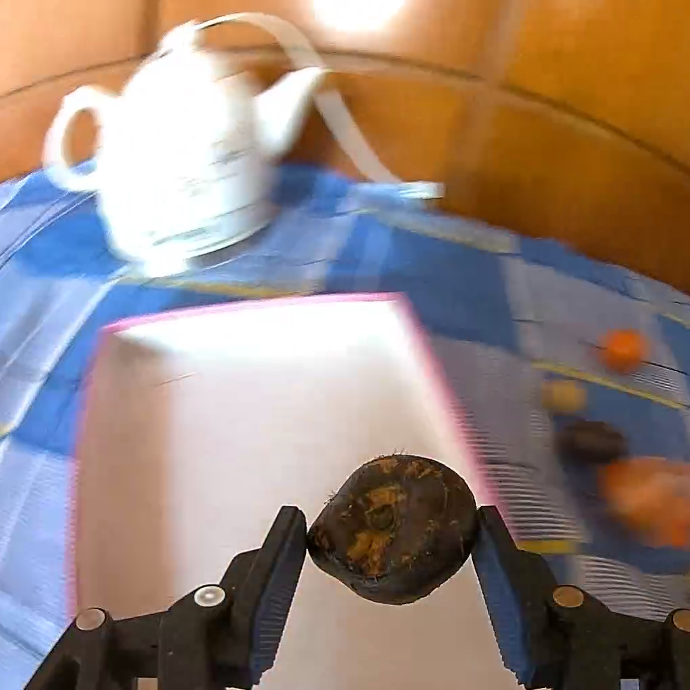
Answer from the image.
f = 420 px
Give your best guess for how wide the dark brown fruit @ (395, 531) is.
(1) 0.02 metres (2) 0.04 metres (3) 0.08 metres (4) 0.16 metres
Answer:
2
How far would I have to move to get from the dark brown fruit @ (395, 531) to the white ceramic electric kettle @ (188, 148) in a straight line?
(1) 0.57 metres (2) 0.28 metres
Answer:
2
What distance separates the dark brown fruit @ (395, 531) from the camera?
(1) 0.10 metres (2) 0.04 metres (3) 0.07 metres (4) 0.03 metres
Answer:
1
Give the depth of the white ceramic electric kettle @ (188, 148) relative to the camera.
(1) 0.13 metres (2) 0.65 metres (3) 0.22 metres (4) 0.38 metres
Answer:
3
